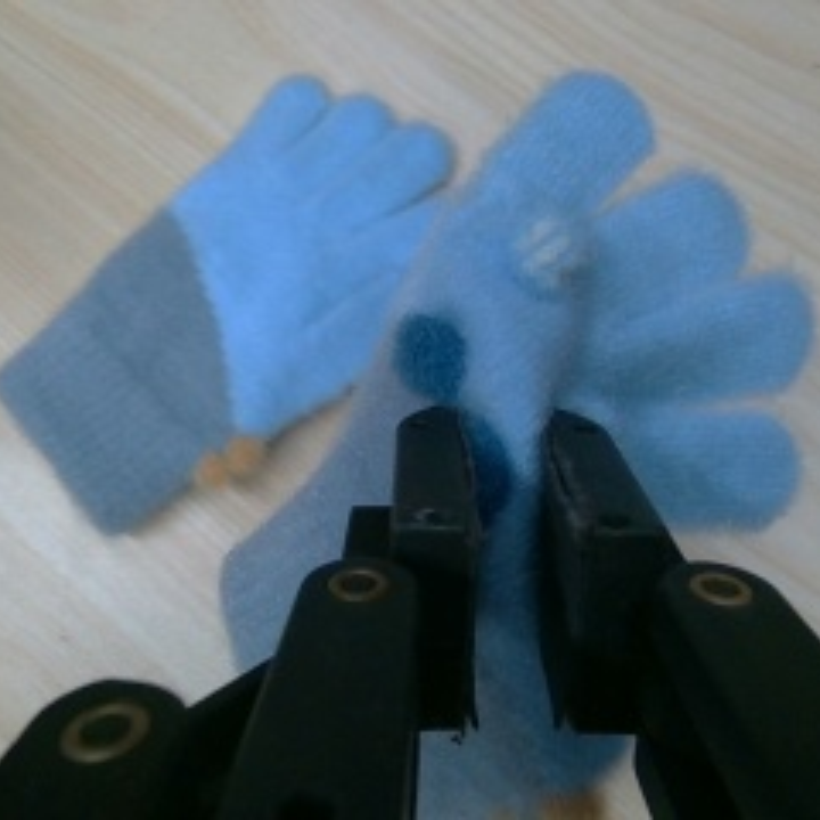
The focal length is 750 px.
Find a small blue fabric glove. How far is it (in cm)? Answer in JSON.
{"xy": [216, 333], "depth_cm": 19.2}
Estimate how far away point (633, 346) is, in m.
0.100
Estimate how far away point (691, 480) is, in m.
0.106
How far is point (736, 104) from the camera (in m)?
0.210
